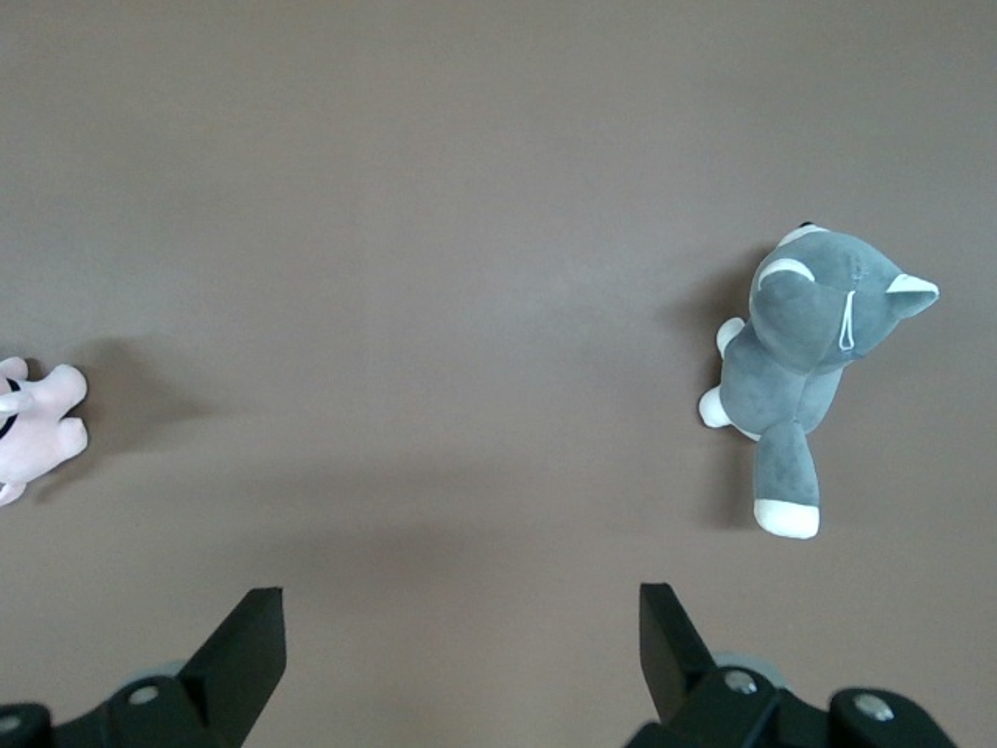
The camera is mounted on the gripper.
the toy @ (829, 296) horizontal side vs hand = right
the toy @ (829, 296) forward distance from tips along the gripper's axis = 311 mm
